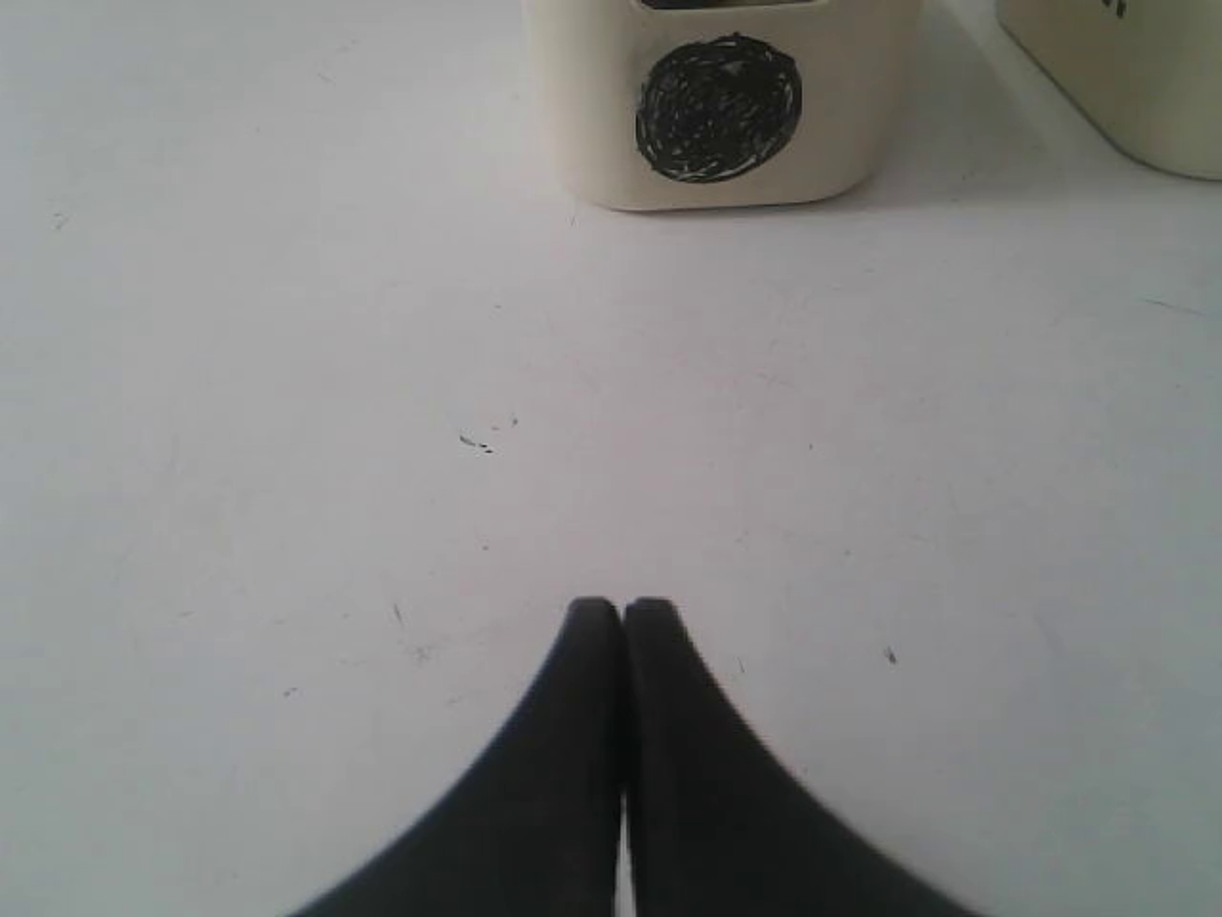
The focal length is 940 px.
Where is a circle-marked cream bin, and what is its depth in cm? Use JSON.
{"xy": [760, 104], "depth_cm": 38.4}
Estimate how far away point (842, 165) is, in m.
0.415
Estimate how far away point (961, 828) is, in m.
0.222
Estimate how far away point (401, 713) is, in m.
0.249
